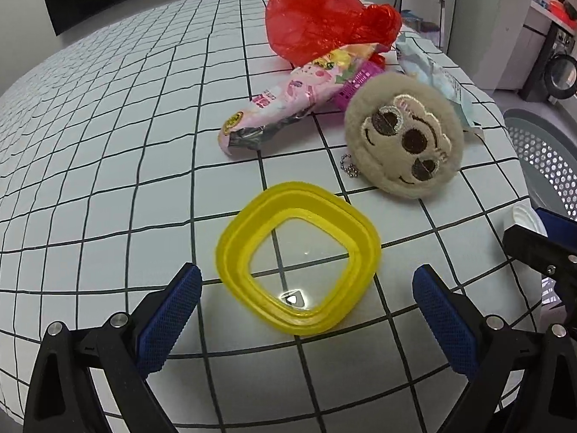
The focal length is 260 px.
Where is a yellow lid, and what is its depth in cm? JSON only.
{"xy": [291, 200], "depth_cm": 14.6}
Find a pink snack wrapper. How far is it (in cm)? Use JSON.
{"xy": [313, 83], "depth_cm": 16.0}
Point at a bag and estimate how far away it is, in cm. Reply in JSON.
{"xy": [313, 16], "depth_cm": 20.3}
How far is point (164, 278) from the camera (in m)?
0.124
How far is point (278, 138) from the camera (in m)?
0.185
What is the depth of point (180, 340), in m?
0.106
